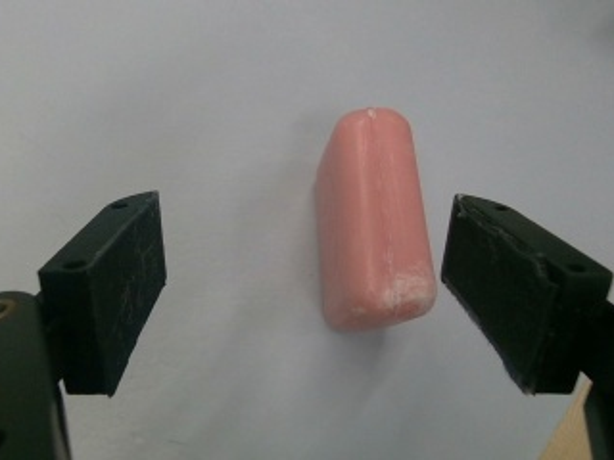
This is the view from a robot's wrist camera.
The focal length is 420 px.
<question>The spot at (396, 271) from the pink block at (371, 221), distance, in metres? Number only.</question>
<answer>0.019</answer>
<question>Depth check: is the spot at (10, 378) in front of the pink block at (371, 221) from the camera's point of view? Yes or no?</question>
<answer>Yes.</answer>
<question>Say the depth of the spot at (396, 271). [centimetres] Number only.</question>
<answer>13.5</answer>
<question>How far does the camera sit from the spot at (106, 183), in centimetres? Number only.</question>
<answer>18.7</answer>
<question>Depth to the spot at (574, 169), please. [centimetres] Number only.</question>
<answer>22.8</answer>
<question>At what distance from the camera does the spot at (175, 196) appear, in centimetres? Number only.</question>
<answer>19.0</answer>
